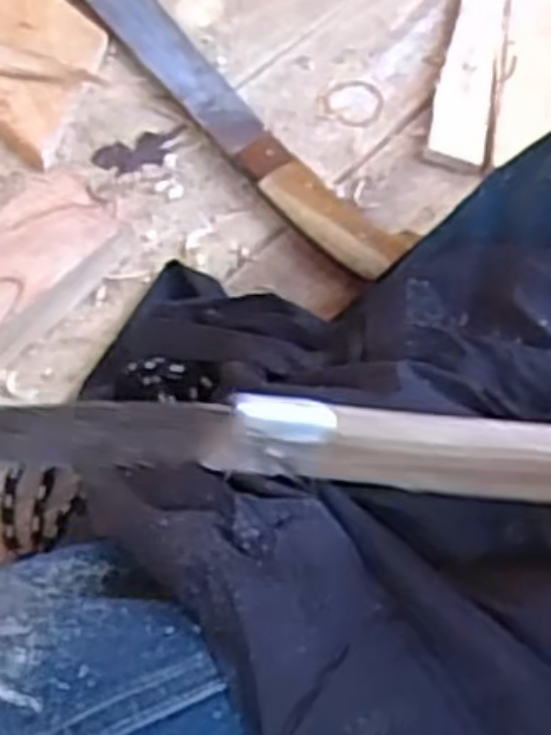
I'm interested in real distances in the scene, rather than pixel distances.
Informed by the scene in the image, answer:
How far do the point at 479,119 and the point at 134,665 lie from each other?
445 mm

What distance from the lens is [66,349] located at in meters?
0.54

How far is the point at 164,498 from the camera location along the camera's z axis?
350mm

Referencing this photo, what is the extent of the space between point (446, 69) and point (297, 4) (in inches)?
4.51

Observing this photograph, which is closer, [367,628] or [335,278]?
[367,628]

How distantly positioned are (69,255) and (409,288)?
0.20 m

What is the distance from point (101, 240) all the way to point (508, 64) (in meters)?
0.29

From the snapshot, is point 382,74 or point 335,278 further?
point 382,74

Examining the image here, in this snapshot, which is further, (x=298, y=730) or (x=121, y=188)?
(x=121, y=188)

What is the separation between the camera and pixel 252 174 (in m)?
0.59

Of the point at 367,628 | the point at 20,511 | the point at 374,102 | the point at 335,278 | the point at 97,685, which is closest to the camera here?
the point at 97,685

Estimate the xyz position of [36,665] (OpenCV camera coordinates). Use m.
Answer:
(-0.062, 0.076, 0.283)

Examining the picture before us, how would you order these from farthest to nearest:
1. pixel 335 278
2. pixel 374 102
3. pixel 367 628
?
pixel 374 102 → pixel 335 278 → pixel 367 628

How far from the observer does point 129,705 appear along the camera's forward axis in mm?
285

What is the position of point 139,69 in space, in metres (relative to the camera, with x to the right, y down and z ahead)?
(-0.084, -0.184, 0.640)

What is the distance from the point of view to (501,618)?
1.031 ft

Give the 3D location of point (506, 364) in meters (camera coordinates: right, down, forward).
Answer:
(0.078, -0.002, 0.367)

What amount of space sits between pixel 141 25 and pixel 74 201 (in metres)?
0.16

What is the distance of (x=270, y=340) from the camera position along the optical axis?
43.4 centimetres

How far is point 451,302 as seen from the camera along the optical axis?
0.40 metres

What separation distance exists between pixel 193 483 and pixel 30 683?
0.292 ft

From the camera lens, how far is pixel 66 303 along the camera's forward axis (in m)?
0.55

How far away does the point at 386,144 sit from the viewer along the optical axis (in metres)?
0.64
